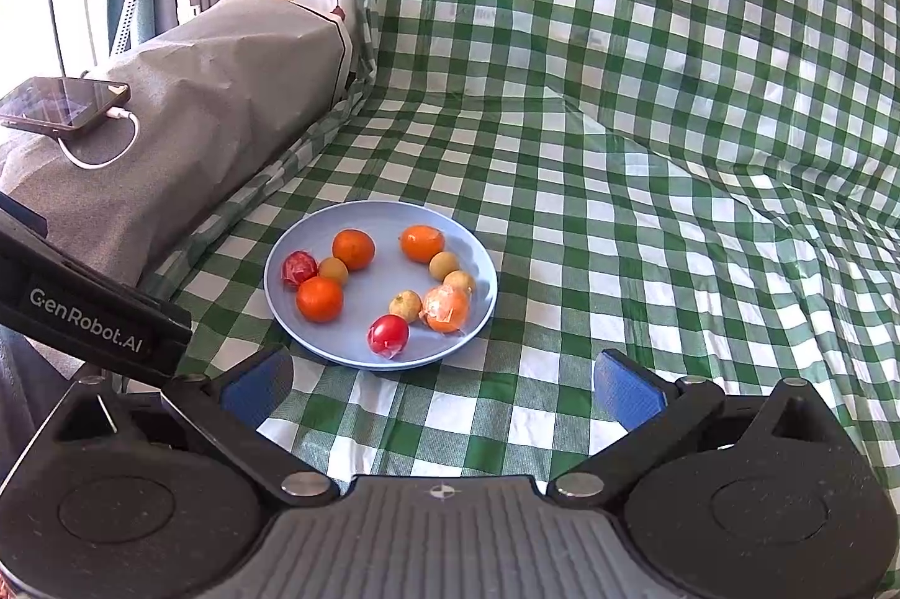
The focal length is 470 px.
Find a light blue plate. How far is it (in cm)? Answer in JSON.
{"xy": [381, 215], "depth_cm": 46.1}
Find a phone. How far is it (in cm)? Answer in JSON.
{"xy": [57, 104], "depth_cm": 28.3}
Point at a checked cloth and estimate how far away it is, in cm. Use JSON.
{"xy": [665, 134], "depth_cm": 65.6}
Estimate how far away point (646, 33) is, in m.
0.601
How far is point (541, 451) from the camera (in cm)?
30.3
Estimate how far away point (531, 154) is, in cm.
61.1
